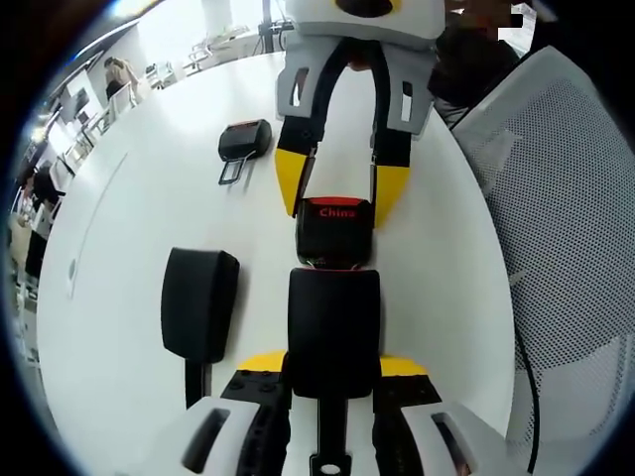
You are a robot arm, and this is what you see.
Prompt: What's the z-distance of the spot at (247, 395) from the camera?
A. 0.030 m
B. 0.060 m
Response: B.

Prompt: depth from camera for the spot at (204, 328)
A. 0.174 m
B. 0.061 m
C. 0.103 m
D. 0.036 m
Response: C.

Prompt: If you measured from the camera, how much farther would the spot at (224, 365) be than the spot at (252, 413)?
A. 0.063 m
B. 0.121 m
C. 0.032 m
Response: A.

Prompt: closer to camera: the spot at (330, 286) or the spot at (356, 187)?
A. the spot at (356, 187)
B. the spot at (330, 286)
Response: B.

Prompt: In this picture, how far from the camera is the spot at (178, 190)?
A. 0.259 m
B. 0.067 m
C. 0.165 m
D. 0.105 m
Response: C.

Prompt: distance the spot at (204, 328) and the spot at (178, 190)
A. 0.231 m
B. 0.146 m
C. 0.059 m
D. 0.093 m
Response: B.

